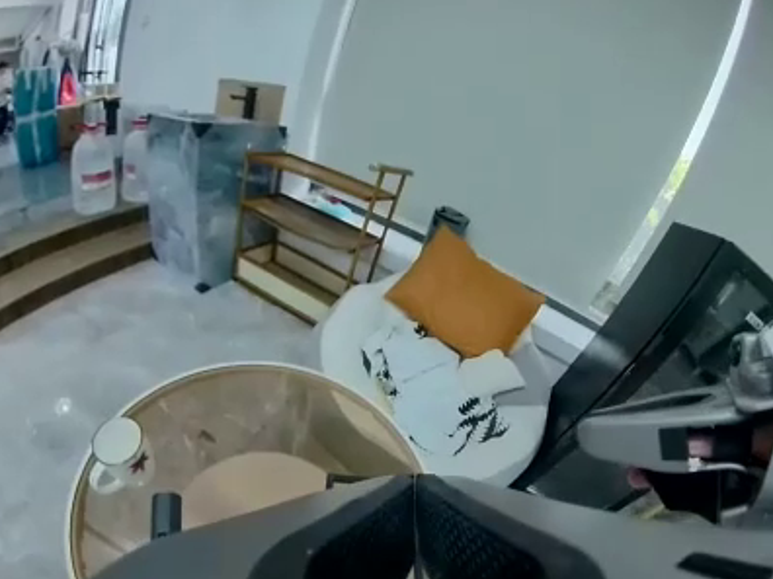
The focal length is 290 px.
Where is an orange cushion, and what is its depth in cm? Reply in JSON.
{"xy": [471, 305], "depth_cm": 114.7}
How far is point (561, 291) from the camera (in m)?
1.39
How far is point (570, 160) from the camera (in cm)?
109.6
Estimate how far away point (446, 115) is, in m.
1.20
